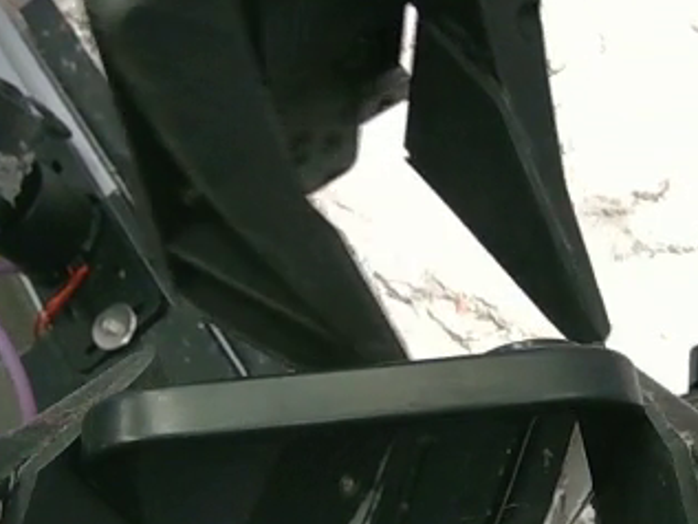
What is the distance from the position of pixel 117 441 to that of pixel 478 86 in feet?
0.379

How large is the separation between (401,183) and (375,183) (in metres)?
0.017

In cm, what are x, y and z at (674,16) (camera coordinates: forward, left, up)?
(48.0, -18.6, 14.0)

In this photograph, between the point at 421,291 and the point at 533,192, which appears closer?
the point at 533,192

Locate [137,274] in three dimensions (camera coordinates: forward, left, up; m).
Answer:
(0.553, 0.131, -0.008)

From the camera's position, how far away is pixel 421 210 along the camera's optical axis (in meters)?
0.495

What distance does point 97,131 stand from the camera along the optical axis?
63.6cm

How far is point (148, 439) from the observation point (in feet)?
0.328

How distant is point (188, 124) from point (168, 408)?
0.203 ft

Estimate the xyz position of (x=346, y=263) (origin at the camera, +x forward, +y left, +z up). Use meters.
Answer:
(0.172, 0.000, 0.000)

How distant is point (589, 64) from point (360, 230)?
163mm

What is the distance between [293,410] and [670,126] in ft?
1.337

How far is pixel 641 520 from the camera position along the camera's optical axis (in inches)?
4.24

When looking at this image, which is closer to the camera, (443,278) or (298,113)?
(298,113)

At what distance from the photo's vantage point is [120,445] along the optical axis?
0.336ft

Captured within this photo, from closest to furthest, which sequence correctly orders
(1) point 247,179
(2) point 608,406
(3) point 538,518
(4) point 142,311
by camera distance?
(2) point 608,406, (3) point 538,518, (1) point 247,179, (4) point 142,311

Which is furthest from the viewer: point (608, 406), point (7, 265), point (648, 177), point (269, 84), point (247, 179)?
point (7, 265)

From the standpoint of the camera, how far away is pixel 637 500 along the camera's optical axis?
11.0 cm

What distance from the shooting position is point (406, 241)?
1.610 feet

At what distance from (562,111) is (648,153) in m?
0.057

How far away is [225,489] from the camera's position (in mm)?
109

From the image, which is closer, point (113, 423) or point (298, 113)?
point (113, 423)

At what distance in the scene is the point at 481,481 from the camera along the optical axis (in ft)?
0.372
